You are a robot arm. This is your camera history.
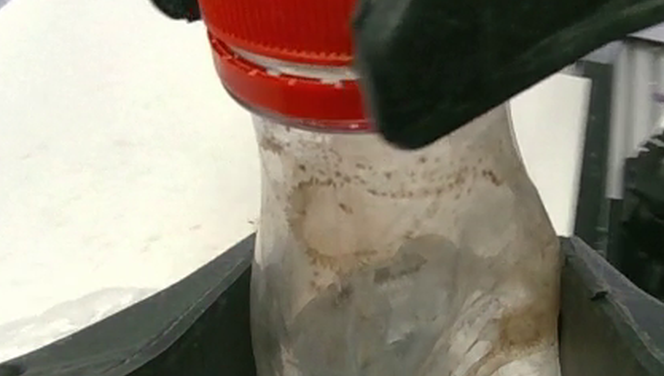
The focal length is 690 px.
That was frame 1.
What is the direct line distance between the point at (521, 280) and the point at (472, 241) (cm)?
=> Around 1.3 cm.
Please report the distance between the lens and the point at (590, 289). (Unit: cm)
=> Around 10.8 cm.
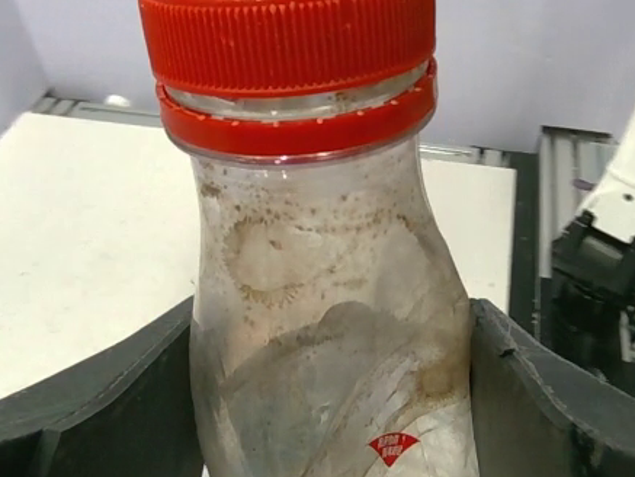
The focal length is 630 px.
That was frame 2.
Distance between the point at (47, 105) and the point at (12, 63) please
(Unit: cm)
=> Around 7.6 cm.
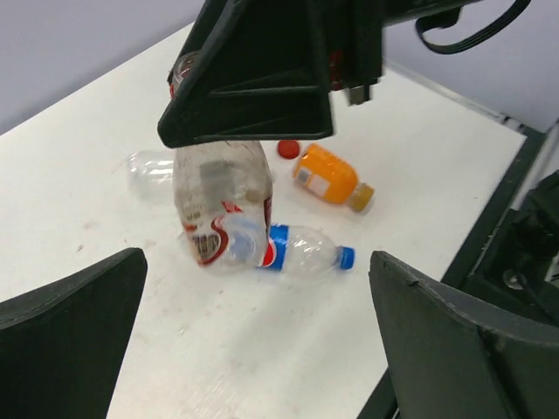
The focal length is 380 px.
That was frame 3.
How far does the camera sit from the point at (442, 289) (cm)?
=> Around 10.2 cm.
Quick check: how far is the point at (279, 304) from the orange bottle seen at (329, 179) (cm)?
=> Around 19.1 cm.
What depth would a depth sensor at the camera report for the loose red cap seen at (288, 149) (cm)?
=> Around 63.8 cm.
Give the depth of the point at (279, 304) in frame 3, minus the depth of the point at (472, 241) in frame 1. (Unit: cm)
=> 39.3 cm.
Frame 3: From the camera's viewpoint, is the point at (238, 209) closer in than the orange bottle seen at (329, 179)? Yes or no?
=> Yes.
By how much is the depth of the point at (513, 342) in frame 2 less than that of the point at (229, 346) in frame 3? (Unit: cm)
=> 35.4 cm.
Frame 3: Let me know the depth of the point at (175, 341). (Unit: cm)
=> Around 46.2 cm.
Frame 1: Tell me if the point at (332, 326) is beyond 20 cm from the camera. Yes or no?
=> No.
